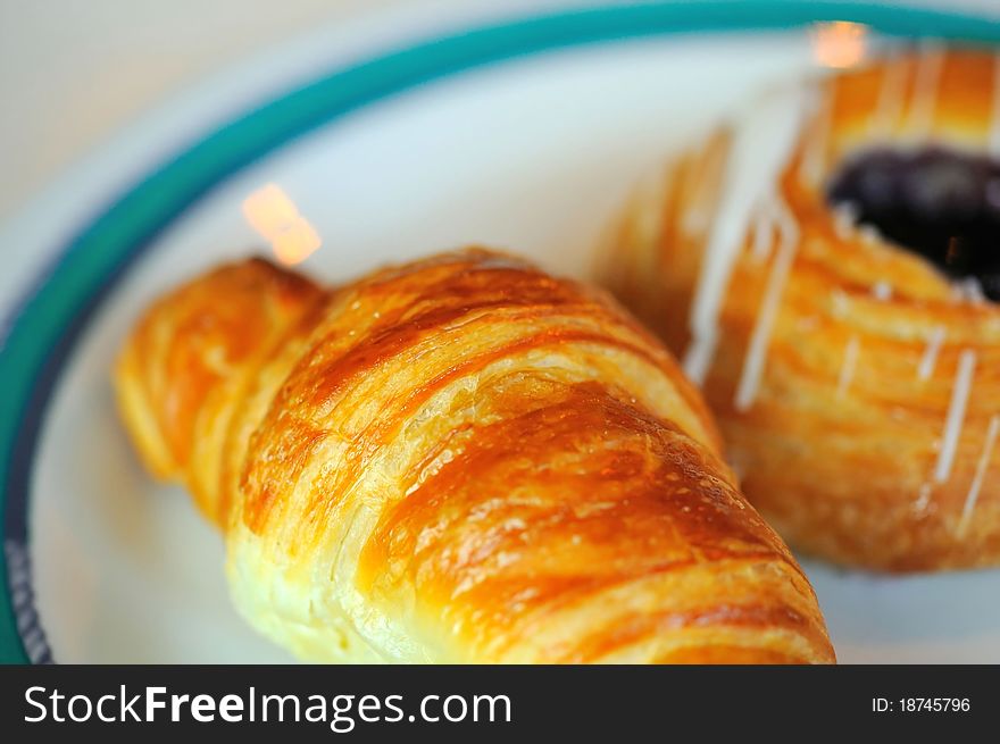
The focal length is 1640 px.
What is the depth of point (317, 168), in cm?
29.0
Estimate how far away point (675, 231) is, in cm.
25.9
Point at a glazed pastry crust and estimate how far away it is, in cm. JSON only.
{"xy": [456, 471], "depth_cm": 19.7}
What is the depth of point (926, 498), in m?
0.234
